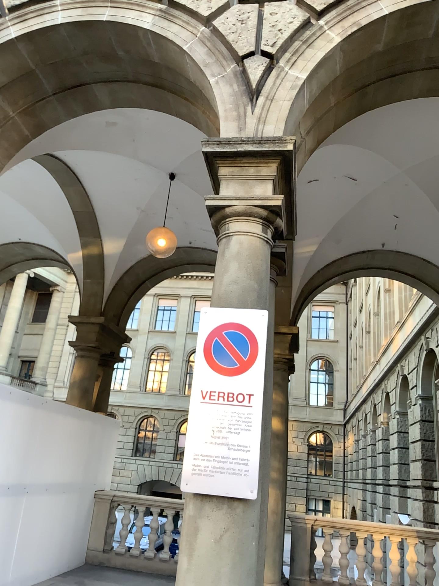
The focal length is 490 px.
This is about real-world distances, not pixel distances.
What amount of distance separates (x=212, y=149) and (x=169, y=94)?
1.54m

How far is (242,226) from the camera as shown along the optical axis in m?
3.11

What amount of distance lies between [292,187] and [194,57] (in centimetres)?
122

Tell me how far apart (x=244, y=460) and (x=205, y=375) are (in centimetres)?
50

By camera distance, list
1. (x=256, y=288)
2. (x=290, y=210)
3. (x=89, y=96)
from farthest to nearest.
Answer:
(x=89, y=96)
(x=290, y=210)
(x=256, y=288)

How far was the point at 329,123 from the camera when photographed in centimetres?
425

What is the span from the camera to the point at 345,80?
13.1 ft

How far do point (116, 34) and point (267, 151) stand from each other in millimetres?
1818

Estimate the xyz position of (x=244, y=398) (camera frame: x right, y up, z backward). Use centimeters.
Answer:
(14, -60, -265)

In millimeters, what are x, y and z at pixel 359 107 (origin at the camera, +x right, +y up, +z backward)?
(1240, 1582, -4312)

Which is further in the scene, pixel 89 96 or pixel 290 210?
pixel 89 96

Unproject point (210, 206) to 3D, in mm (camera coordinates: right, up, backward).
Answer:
(-54, 527, -3188)

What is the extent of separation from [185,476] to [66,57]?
12.1ft

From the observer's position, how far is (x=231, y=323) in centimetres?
280

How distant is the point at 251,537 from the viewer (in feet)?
9.66

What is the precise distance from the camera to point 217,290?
3.07m

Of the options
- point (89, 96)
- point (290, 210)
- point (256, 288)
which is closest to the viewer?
point (256, 288)

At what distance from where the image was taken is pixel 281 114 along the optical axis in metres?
3.36

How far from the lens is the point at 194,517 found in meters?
2.49

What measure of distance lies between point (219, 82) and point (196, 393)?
2.23 meters

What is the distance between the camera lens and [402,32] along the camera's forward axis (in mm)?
3771
